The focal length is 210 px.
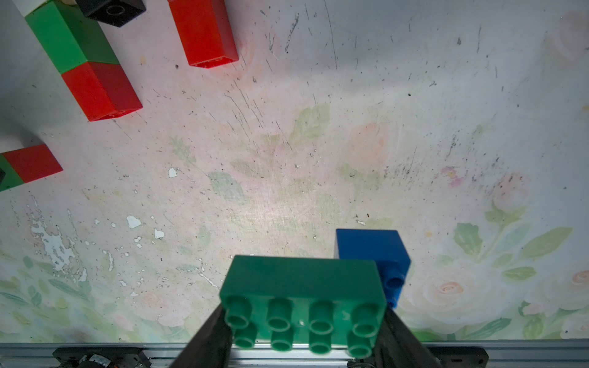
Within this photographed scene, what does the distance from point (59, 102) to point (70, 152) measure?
0.175 ft

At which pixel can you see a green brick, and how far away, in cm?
(302,279), 7.8 cm

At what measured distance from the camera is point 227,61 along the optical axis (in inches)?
7.42

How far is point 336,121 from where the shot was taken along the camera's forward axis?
207 mm

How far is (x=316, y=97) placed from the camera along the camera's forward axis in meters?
0.200

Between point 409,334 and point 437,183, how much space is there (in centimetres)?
19.8

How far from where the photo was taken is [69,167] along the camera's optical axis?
25.3cm

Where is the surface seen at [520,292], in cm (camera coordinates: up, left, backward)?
(-12.7, -29.7, -27.5)

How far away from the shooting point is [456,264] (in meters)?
0.265

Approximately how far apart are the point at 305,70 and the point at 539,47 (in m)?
0.194

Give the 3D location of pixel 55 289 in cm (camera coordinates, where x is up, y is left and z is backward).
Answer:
(-15.8, 41.2, -35.2)

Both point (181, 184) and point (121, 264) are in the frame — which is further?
point (121, 264)

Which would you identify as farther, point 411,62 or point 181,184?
point 181,184

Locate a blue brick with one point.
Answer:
(373, 249)

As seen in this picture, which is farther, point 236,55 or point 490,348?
point 490,348

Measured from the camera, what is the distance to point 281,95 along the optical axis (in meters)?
0.201

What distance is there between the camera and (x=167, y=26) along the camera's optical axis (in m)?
0.186

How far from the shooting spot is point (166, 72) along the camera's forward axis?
0.201 meters

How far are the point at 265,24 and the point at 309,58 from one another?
0.046 metres
